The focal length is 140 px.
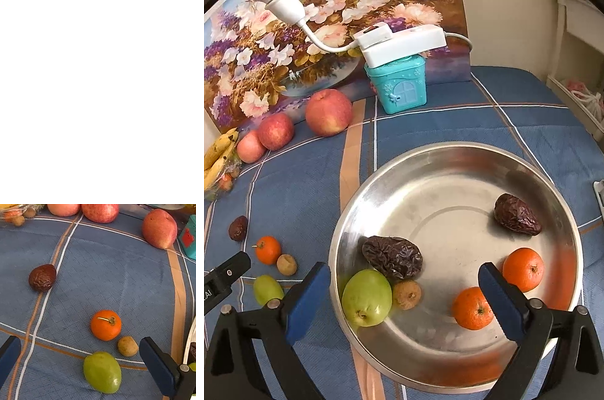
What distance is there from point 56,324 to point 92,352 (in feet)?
0.182

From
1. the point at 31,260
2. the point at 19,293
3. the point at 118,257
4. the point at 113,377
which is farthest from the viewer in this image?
the point at 118,257

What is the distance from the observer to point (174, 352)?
177 millimetres

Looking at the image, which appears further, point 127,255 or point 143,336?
point 127,255

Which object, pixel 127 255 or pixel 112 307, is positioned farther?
pixel 127 255

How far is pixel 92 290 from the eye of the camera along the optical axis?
0.631 ft

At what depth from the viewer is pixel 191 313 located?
20.2cm

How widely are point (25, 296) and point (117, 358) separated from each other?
0.144 m

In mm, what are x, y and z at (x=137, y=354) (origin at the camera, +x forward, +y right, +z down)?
(170, 51, 67)

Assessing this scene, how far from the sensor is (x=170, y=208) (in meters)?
0.247

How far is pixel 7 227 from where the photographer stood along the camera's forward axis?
0.217m

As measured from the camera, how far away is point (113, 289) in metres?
0.197

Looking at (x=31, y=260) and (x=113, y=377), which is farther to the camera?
(x=31, y=260)

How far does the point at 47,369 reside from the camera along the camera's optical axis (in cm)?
14.5

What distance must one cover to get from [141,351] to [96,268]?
13.8 cm

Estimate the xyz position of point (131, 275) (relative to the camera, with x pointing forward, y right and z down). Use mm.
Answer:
(209, 51, -39)

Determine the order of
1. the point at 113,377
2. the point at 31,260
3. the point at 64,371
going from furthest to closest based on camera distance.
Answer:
the point at 31,260
the point at 64,371
the point at 113,377

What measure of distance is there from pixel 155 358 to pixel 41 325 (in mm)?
134

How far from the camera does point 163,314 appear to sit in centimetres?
19.4

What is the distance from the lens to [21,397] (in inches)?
4.92

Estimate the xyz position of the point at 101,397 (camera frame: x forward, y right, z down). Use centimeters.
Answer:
(14.3, 0.9, 11.4)

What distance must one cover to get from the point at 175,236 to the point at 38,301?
0.269 meters

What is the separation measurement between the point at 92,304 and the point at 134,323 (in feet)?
0.200
